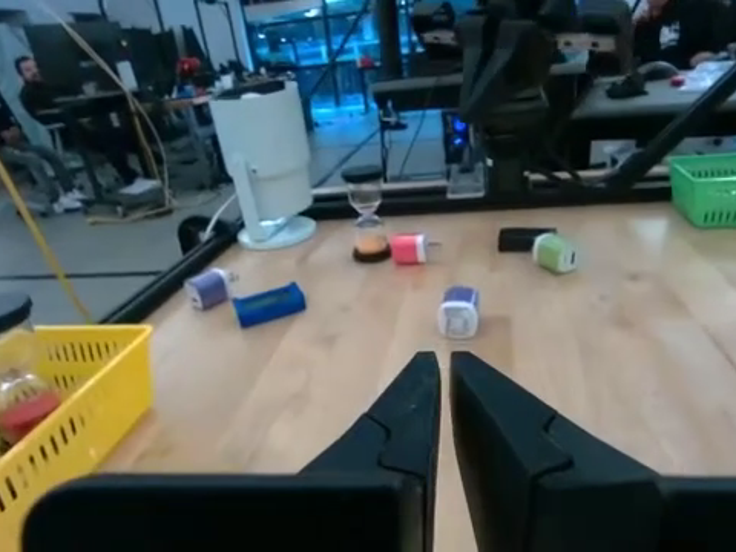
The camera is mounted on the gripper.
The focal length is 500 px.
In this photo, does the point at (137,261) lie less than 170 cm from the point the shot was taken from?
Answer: no
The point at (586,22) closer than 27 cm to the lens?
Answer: no
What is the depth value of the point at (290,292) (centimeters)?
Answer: 46.7
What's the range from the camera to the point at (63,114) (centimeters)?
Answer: 372.9
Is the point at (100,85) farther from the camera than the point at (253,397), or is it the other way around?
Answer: point at (100,85)
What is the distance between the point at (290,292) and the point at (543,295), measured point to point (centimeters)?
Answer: 23.0
